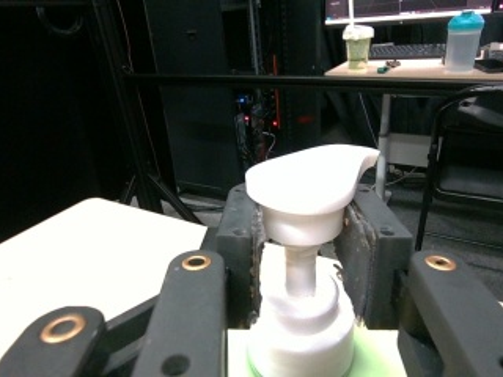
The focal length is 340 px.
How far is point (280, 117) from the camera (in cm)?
212.0
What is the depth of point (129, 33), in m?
1.373
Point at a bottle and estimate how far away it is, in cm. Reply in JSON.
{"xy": [466, 24], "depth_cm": 91.7}
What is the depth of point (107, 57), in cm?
134.2
